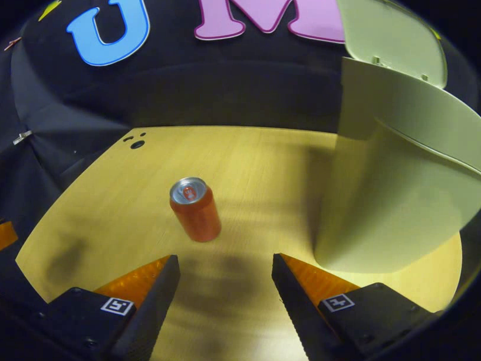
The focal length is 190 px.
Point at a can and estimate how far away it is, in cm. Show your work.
Pixel: (191, 198)
Endpoints: (176, 215), (214, 204)
Apparent span = √((214 - 176)² + (215 - 204)²) = 40 px
Actual span ≈ 5.6 cm
Distance from the camera = focal length · actual span / apparent span = 190 · 5.6 / 40 = 26.6 cm
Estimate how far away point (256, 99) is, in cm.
47.1
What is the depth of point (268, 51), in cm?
32.1
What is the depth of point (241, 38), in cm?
30.4
